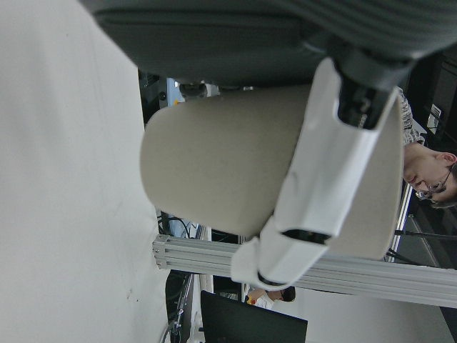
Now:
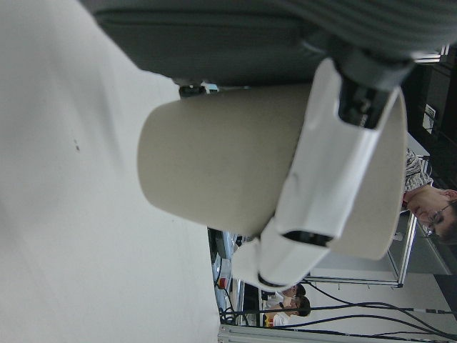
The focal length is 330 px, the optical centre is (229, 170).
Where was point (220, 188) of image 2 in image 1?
moved
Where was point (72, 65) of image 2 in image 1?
out of view
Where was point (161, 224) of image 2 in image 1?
[41, 21]
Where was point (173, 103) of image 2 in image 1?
moved
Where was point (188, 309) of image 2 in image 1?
[96, 173]
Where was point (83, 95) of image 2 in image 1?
out of view
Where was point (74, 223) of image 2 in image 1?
out of view
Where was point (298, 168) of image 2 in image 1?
moved
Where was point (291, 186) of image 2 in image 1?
moved
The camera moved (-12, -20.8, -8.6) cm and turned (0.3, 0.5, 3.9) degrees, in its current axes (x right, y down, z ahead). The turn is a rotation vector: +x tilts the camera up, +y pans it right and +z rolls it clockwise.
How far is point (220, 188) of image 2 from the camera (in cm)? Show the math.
Match in image 1: it moved, so can't triangulate
Depth: about 11.5 cm
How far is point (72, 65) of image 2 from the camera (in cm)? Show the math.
Match in image 1: out of view, so can't triangulate
Depth: about 24.9 cm
